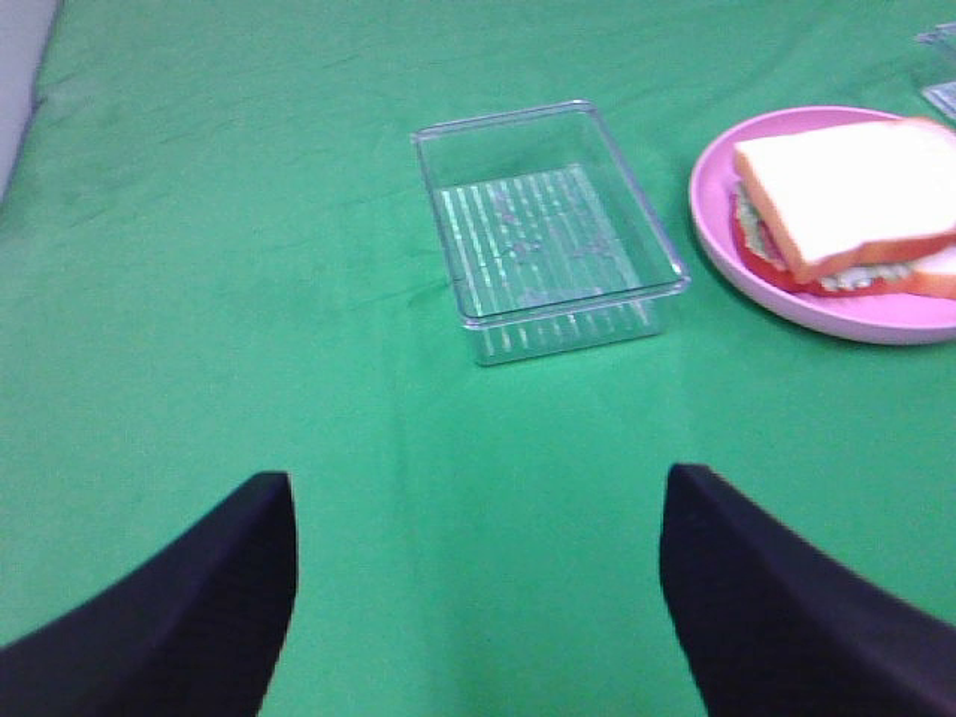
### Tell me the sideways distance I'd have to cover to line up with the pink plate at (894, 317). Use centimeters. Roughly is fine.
26 cm to the right

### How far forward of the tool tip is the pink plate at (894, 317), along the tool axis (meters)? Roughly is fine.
0.31 m

